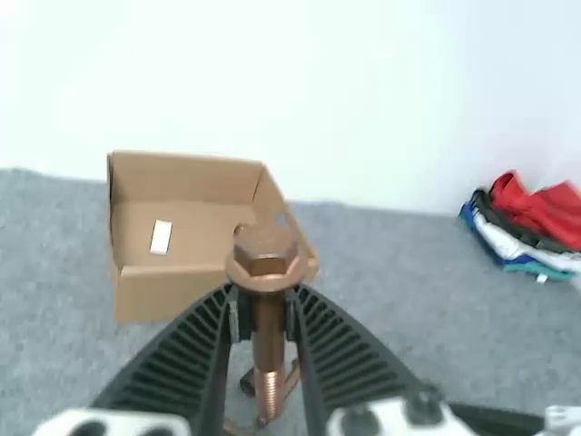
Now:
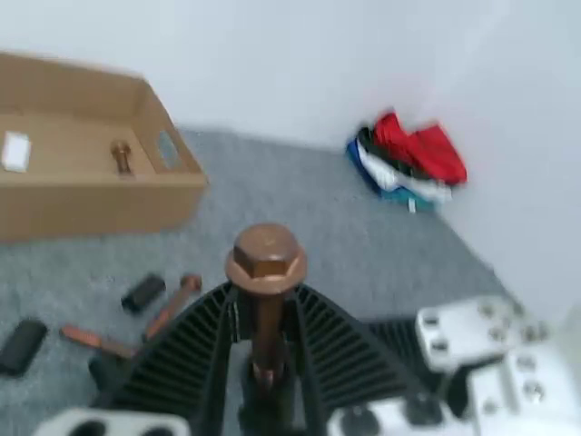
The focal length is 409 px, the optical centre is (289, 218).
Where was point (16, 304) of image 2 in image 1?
hidden
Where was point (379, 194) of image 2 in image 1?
[501, 265]
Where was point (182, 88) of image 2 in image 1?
[295, 169]
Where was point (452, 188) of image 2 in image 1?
out of view
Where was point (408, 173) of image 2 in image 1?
[535, 241]
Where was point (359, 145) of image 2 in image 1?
[475, 211]
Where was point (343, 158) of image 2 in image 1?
[457, 226]
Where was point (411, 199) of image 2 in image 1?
[542, 273]
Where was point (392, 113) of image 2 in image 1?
[512, 173]
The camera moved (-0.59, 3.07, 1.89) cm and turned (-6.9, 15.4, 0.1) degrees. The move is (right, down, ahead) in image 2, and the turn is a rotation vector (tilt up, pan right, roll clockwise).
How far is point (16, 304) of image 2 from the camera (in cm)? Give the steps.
In image 1: hidden, so can't triangulate
Estimated depth ≈ 28.8 cm
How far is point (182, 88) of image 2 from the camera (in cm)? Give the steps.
In image 1: (295, 169)
Lens distortion: small
Without the rotation = (295, 169) rotated by (6.9, -15.4, -0.1) degrees = (181, 115)
Shift in y = 115 - 88 = 27 px
Pixels from centre = 115 - 218 = -103 px
Depth = (focal length × move down - pixels from centre × move ahead) / shift = (409 × 3.07 - (-103) × 1.89) / 27 = (1255.63 - (-194.67)) / 27 = 1450.3 / 27 = 53.7 cm
